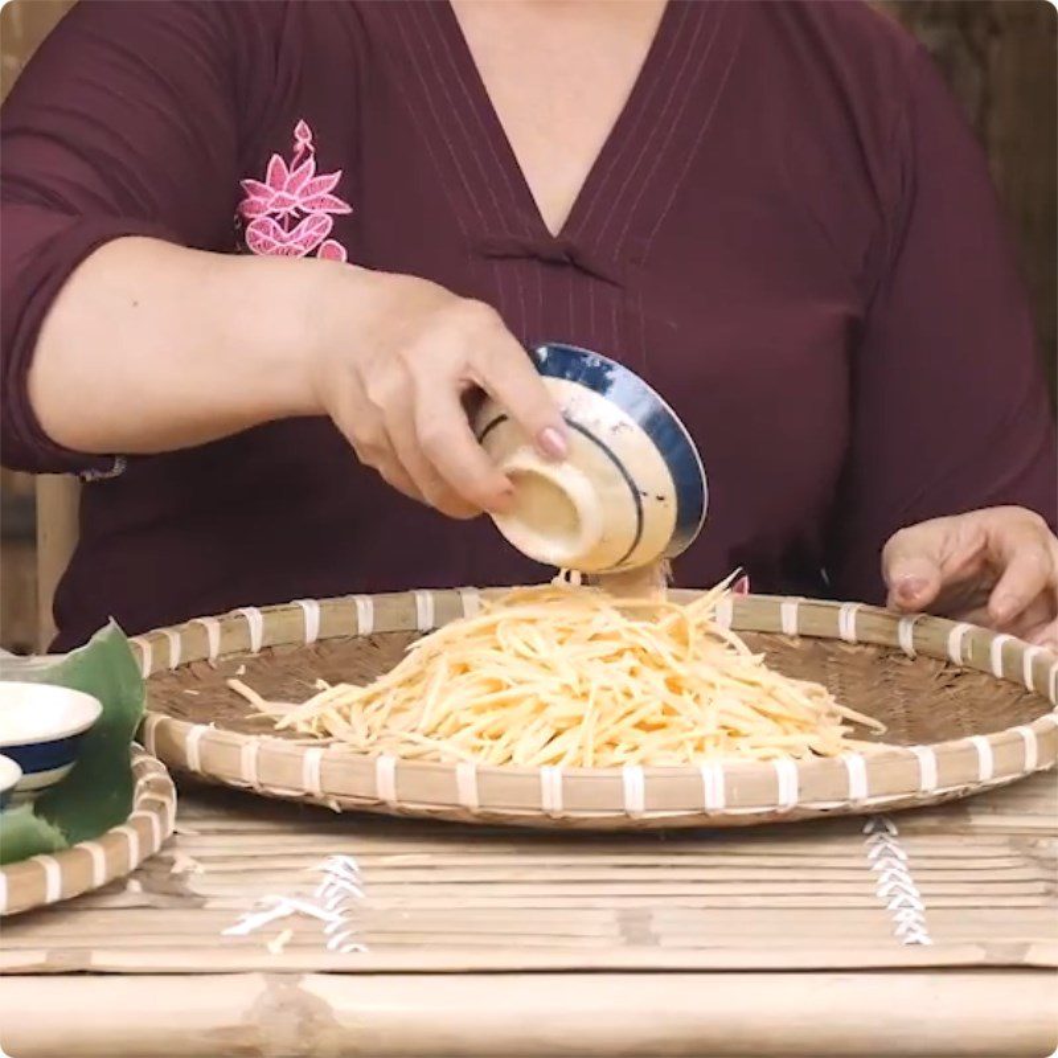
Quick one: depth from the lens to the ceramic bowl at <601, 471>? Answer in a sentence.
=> It's roughly 1.28 m from the lens.
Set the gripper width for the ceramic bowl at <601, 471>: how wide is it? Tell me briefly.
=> 0.11 m wide.
